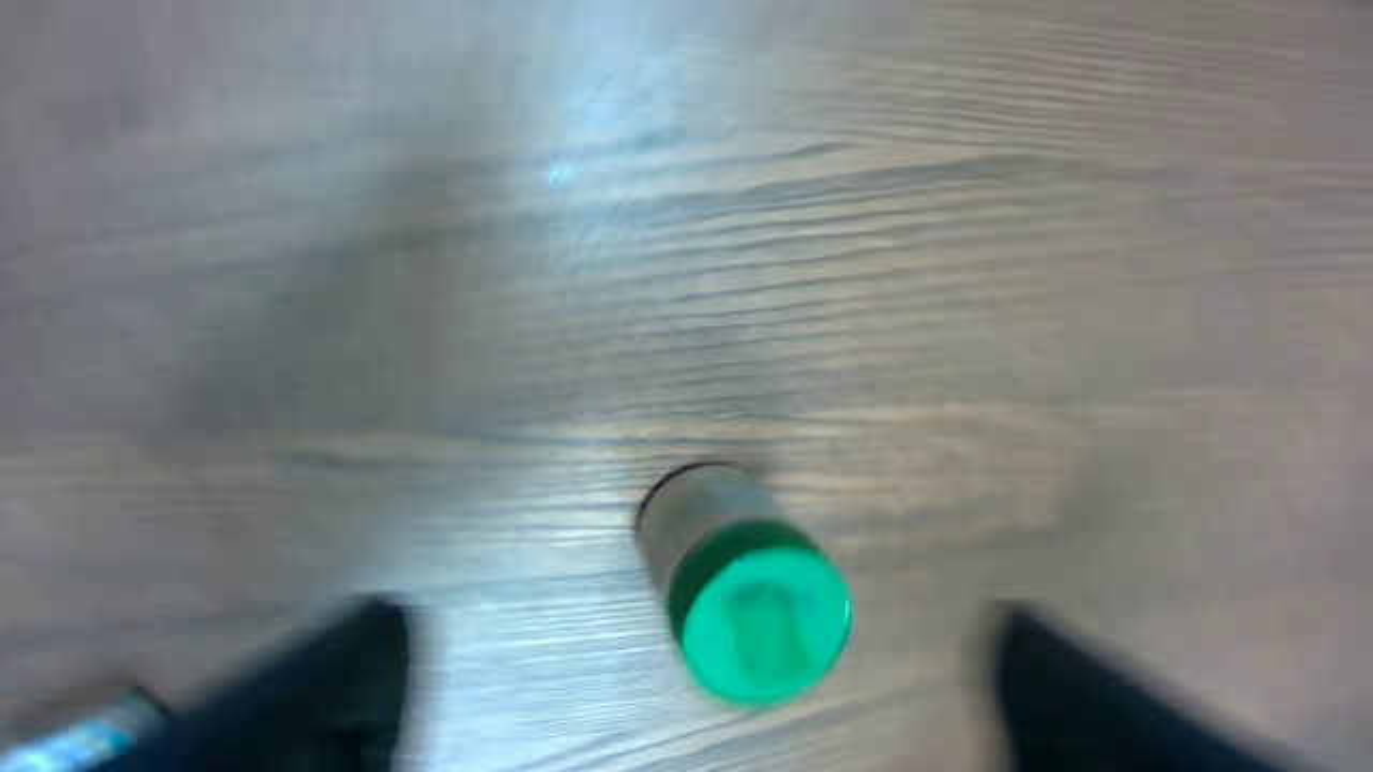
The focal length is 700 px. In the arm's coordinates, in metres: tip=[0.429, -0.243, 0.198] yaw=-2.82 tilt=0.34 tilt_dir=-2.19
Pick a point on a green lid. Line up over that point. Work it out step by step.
Green lid: pixel (769, 614)
Where the gripper would land: (549, 344)
Gap right in the image: about 0.065 m
Gap up in the image: about -0.085 m
Image right, in the arm's axes = (cos(yaw), sin(yaw)) = (cos(-2.82), sin(-2.82)) = (-0.949, -0.316)
Image up, in the arm's axes = (-sin(yaw), cos(yaw)) = (0.316, -0.949)
Move = gap right * image right + gap up * image up = 0.065 * (-0.949, -0.316) + (-0.085) * (0.316, -0.949) = (-0.089, 0.060) m
Goal = tip + move = (0.429, -0.243) + (-0.089, 0.060) = (0.340, -0.183) m
Length of the move = sqrt((-0.089)^2 + 0.060^2) = 0.107 m
Lined up already (within 0.02 m)? 0.107 >= 0.02, so no
